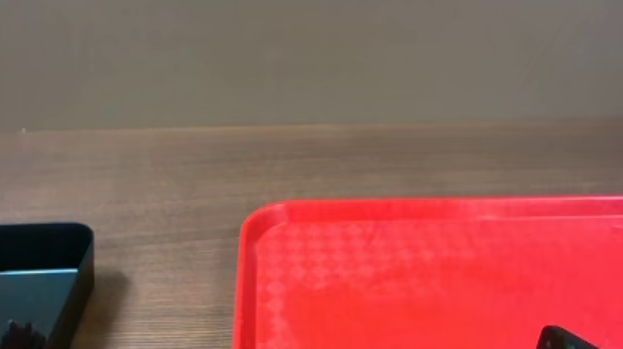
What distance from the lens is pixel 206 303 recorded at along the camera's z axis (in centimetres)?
34.2

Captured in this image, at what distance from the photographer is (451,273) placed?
37.8 cm

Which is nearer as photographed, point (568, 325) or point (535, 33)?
point (568, 325)

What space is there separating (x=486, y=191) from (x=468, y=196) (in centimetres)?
2.4

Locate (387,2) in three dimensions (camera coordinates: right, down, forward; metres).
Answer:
(0.088, -0.201, 0.572)

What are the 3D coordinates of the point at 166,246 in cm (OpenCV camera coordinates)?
(-12.0, 6.0, 39.7)

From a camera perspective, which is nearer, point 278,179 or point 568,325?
point 568,325

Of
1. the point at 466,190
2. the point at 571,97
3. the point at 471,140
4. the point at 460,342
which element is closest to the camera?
the point at 460,342

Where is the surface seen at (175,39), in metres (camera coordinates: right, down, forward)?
(-0.159, -0.158, 0.562)

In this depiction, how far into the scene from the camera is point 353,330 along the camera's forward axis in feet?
1.065

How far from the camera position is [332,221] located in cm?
43.3

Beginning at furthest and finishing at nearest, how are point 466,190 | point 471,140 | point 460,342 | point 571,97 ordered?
point 571,97, point 471,140, point 466,190, point 460,342

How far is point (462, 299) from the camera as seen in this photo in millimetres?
355

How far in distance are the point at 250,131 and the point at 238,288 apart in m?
0.303

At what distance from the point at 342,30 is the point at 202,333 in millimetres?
398

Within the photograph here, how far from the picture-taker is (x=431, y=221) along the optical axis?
439 mm

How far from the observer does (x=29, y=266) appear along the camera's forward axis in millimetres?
355

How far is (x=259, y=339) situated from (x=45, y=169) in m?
0.338

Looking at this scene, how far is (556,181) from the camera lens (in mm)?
518

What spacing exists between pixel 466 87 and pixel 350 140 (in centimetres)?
17.9

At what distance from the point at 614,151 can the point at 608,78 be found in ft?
0.437

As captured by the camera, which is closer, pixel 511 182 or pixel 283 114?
pixel 511 182

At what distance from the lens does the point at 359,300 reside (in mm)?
349
